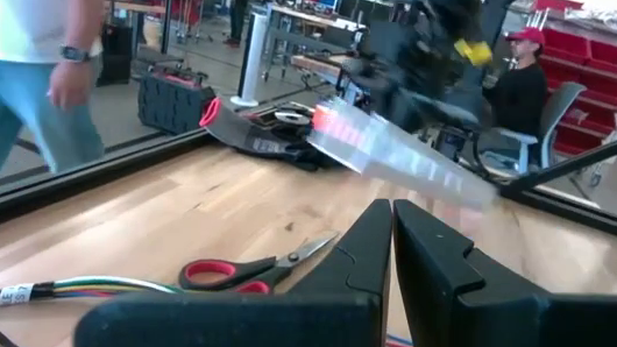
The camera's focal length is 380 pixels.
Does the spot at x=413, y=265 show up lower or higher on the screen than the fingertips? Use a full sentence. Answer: The spot at x=413, y=265 is lower in the image.
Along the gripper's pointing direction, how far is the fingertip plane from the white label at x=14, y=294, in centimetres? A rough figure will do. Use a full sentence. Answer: Counting only the direction the gripper points, the white label at x=14, y=294 is ahead of the jaw tips by 10 centimetres.
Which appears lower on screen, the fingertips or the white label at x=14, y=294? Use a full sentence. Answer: The white label at x=14, y=294 is lower in the image.
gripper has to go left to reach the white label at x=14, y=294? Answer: yes
